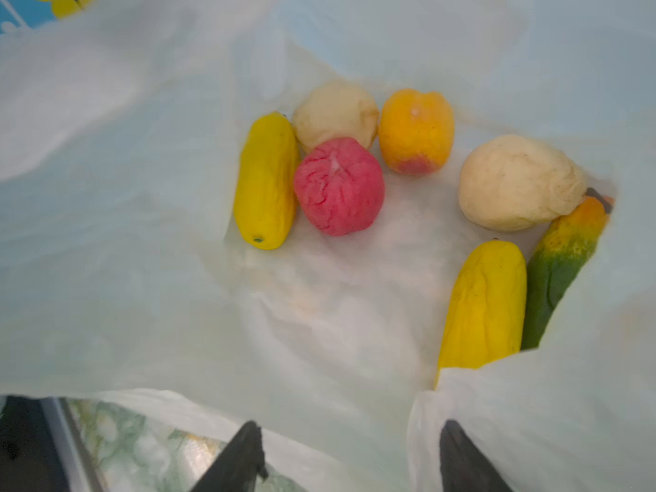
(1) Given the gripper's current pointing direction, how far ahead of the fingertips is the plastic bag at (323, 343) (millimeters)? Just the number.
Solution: 121
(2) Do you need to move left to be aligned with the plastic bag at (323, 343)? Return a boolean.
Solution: True
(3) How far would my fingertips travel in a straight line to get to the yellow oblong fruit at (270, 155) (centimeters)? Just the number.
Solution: 21.1
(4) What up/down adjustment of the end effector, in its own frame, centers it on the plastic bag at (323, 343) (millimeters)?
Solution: down 73
